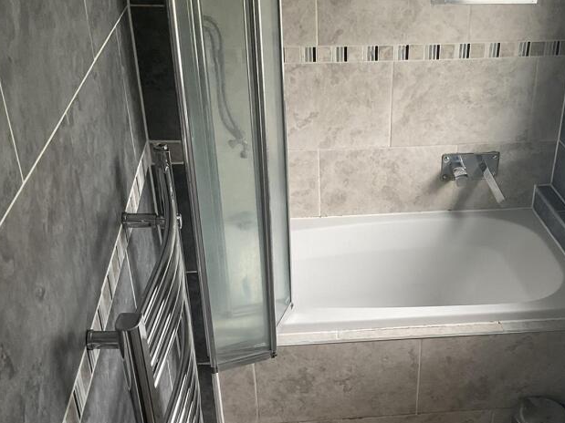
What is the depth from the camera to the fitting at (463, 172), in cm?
278.4
